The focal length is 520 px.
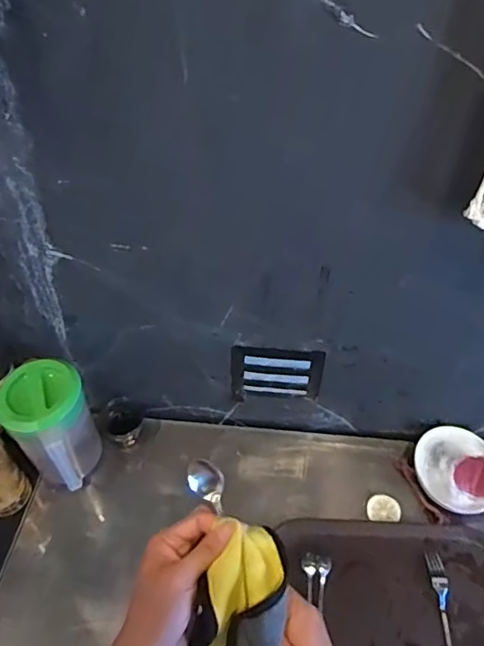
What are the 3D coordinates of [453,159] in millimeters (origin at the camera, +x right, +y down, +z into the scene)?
(233, -180, 542)

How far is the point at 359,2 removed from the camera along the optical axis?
17.10 inches

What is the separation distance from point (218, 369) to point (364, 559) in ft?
1.254

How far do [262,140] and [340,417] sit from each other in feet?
1.978

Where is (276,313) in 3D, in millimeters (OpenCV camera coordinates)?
(52, -16, 772)

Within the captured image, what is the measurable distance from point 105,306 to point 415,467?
0.590m

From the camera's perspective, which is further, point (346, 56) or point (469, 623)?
point (469, 623)

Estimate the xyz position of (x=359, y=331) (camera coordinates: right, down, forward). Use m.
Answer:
(0.180, 0.010, 0.794)

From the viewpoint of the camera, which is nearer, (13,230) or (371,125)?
(371,125)

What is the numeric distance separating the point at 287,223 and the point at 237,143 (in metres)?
0.126

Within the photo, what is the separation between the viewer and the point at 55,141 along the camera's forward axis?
0.583 meters

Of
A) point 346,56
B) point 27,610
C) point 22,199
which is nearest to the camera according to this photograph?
point 346,56

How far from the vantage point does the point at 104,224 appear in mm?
683

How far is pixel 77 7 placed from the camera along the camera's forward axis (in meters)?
0.457

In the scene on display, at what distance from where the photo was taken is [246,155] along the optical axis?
0.559 m

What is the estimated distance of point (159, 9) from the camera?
452mm

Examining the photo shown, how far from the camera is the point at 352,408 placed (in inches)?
37.92

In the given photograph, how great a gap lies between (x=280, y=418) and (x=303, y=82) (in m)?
0.659

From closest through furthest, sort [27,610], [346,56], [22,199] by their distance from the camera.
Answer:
[346,56], [22,199], [27,610]

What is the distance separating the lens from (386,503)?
93.3 centimetres

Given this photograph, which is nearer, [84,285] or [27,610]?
[84,285]

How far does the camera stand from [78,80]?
520 mm

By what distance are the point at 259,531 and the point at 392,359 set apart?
43.5 cm
